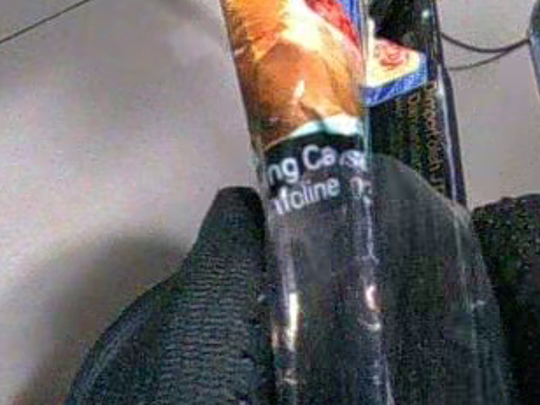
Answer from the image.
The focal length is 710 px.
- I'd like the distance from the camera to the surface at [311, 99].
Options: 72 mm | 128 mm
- 72 mm
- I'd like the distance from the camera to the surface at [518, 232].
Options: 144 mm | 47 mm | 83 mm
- 83 mm
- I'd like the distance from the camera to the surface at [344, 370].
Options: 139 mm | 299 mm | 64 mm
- 64 mm
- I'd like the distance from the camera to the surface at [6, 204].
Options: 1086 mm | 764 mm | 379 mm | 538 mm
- 764 mm
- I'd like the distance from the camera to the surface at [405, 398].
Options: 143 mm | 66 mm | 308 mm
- 66 mm
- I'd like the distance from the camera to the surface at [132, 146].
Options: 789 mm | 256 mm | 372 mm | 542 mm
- 789 mm
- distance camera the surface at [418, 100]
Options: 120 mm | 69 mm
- 120 mm
